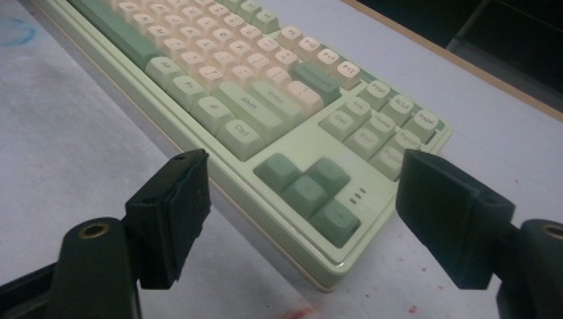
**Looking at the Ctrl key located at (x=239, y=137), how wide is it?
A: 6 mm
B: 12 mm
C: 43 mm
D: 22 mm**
D

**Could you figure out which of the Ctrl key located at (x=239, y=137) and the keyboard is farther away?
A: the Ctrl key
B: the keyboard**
B

